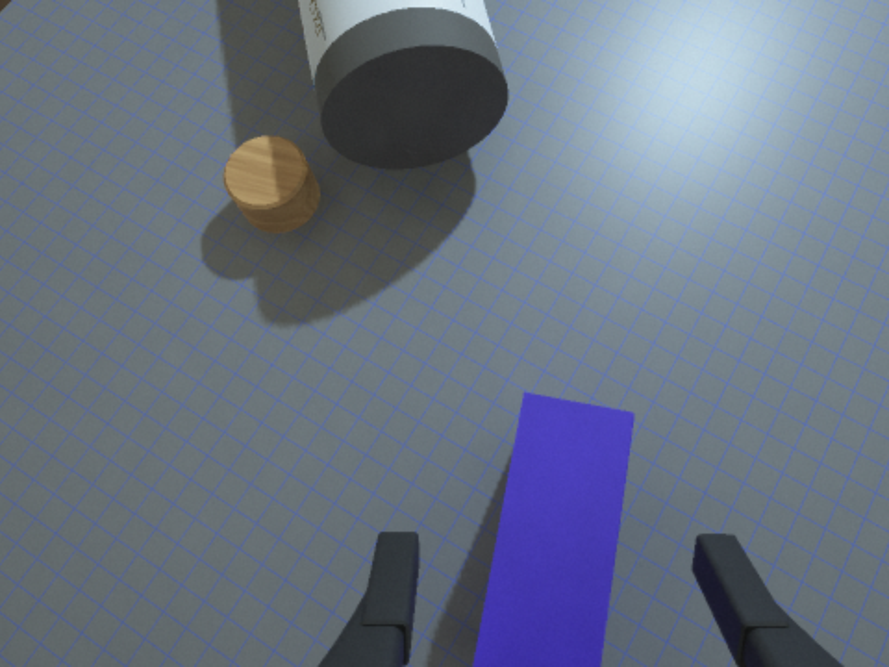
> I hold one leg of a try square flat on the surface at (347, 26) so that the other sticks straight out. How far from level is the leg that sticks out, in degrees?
61°
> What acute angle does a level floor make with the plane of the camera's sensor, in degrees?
19°
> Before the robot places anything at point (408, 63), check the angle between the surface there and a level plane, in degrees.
90°
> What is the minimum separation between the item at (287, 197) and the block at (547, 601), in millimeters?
114 millimetres
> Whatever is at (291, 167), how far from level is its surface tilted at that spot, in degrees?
1°
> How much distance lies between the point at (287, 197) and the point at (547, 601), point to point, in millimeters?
162 millimetres
